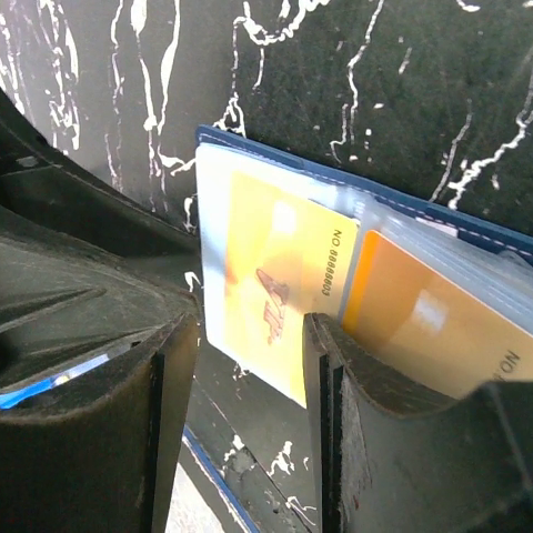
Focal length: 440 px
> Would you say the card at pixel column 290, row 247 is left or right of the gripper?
Right.
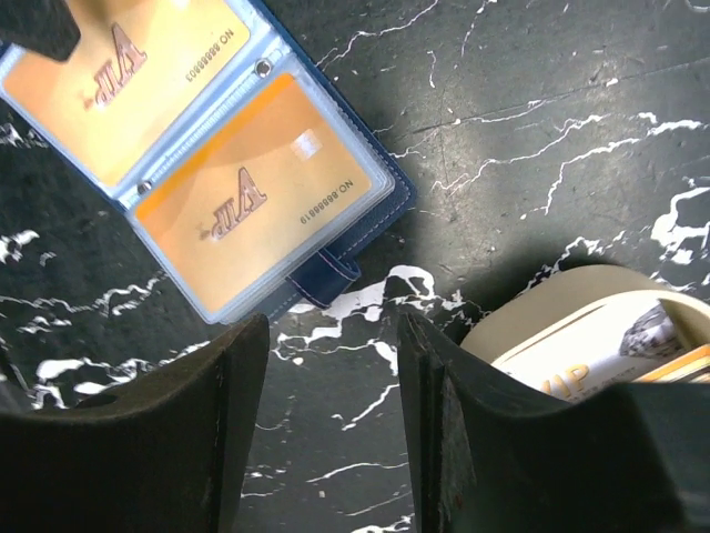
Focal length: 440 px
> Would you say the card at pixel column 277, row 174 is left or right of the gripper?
Left.
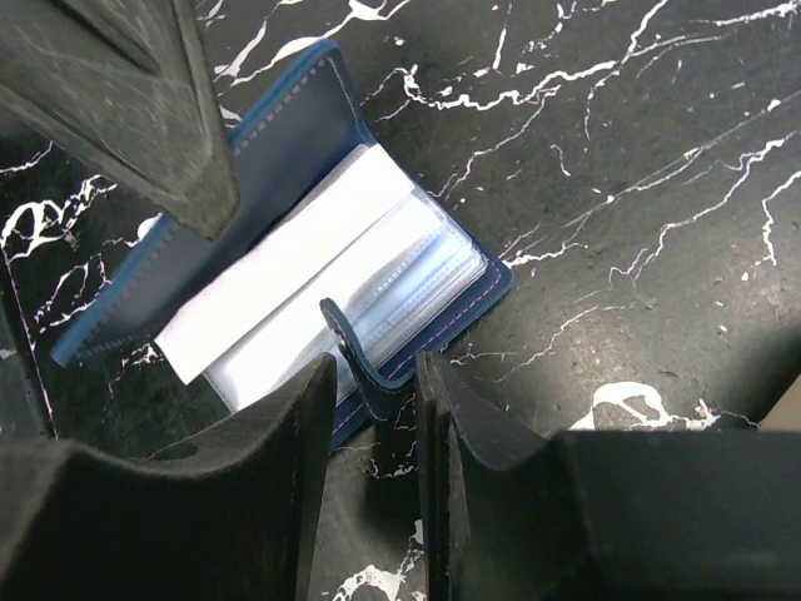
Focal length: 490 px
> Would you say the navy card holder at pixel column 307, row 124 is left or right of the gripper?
Left.
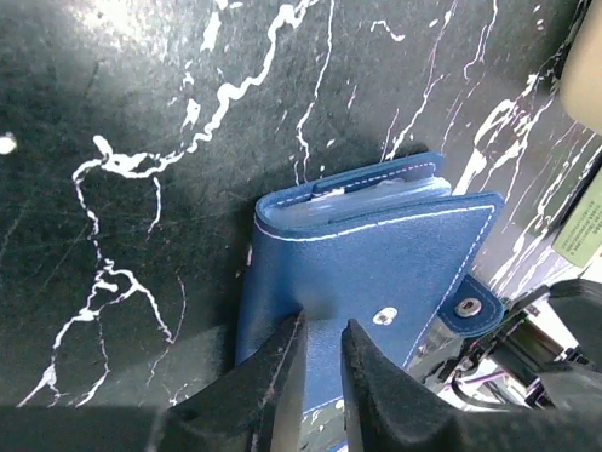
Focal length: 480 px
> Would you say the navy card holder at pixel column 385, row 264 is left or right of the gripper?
Right.
